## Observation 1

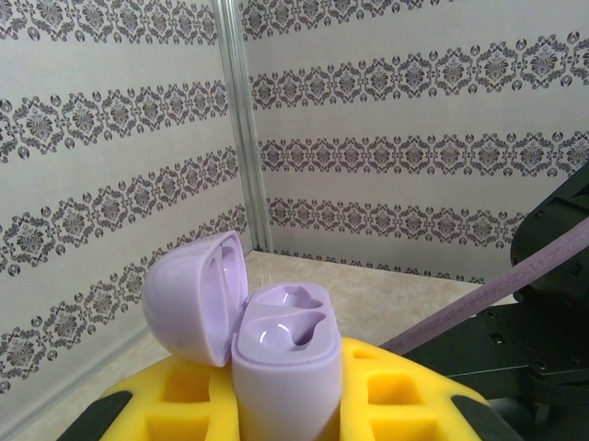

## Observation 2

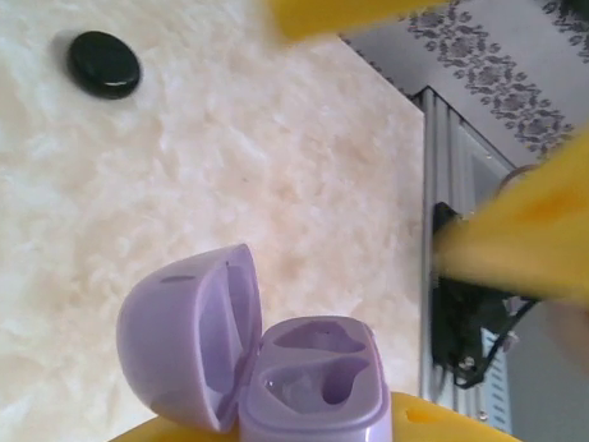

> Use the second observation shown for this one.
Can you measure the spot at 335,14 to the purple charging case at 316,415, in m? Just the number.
0.083
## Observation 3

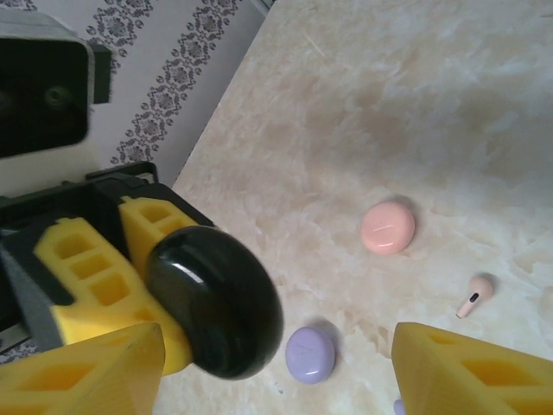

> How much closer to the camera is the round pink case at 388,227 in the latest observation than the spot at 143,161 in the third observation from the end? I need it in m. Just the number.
0.299
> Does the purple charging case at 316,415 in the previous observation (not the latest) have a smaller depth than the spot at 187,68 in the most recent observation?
yes
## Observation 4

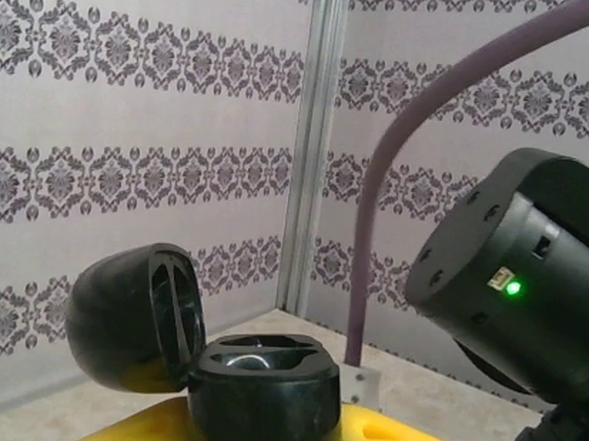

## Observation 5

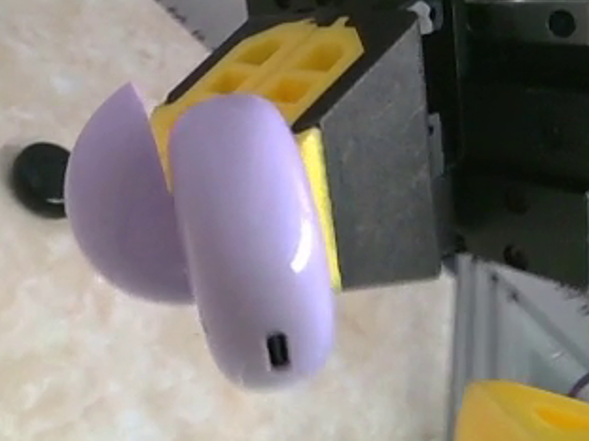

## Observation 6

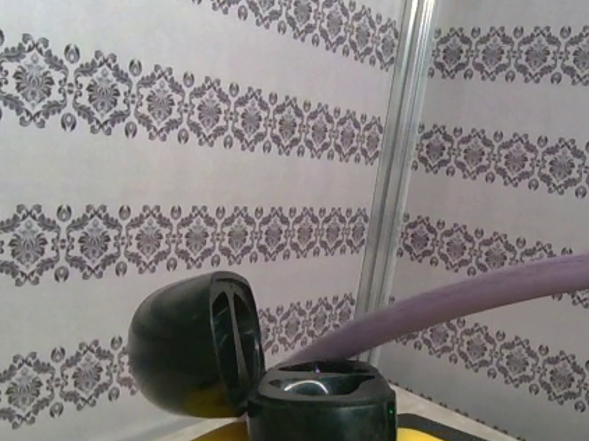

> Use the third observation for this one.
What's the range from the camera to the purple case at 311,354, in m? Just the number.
0.300
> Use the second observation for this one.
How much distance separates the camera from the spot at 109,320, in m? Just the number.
0.287
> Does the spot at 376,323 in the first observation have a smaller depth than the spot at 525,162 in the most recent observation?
yes
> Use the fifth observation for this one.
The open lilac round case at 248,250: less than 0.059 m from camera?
no
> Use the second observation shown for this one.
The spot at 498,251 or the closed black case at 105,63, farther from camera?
closed black case at 105,63
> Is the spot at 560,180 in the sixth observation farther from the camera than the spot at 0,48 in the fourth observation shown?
yes
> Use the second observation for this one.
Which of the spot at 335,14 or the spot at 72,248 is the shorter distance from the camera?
spot at 335,14
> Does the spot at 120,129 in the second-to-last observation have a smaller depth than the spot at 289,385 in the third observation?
yes
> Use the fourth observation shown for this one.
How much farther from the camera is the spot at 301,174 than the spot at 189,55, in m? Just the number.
0.212
